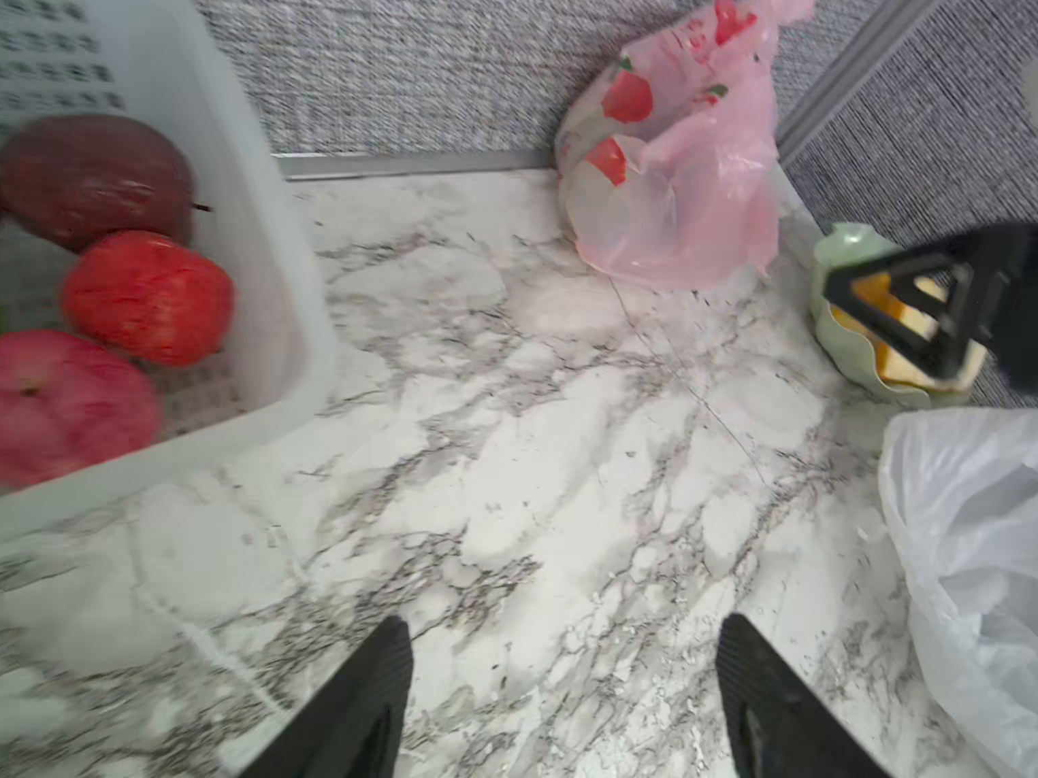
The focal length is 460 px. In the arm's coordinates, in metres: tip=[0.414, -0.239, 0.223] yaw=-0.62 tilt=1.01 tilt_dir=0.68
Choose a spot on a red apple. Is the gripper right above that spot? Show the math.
Red apple: at (145, 294)
Where the gripper would land: (417, 637)
Error right in the picture ≈ -0.154 m
Error up in the picture ≈ 0.135 m
Picture right, in the arm's axes = (cos(yaw), sin(yaw)) = (cos(-0.62), sin(-0.62)) = (0.814, -0.581)
Picture up, in the arm's axes = (-sin(yaw), cos(yaw)) = (0.581, 0.814)
Move = error right * picture right + error up * picture up = -0.154 * (0.814, -0.581) + 0.135 * (0.581, 0.814) = (-0.047, 0.199) m
Goal = tip + move = (0.414, -0.239) + (-0.047, 0.199) = (0.367, -0.040) m
Length of the move = sqrt((-0.047)^2 + 0.199^2) = 0.204 m
Lined up (within 0.02 m)? 0.204 >= 0.02, so no
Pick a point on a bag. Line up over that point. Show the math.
Bag: at (667, 153)
Where the gripper would land: (417, 637)
Error right in the picture ≈ 0.133 m
Error up in the picture ≈ 0.313 m
Picture right, in the arm's axes = (cos(yaw), sin(yaw)) = (cos(-0.62), sin(-0.62)) = (0.814, -0.581)
Picture up, in the arm's axes = (-sin(yaw), cos(yaw)) = (0.581, 0.814)
Move = error right * picture right + error up * picture up = 0.133 * (0.814, -0.581) + 0.313 * (0.581, 0.814) = (0.290, 0.178) m
Goal = tip + move = (0.414, -0.239) + (0.290, 0.178) = (0.704, -0.061) m
Length of the move = sqrt(0.290^2 + 0.178^2) = 0.340 m
Lined up before moving (within 0.02 m)? 0.340 >= 0.02, so no
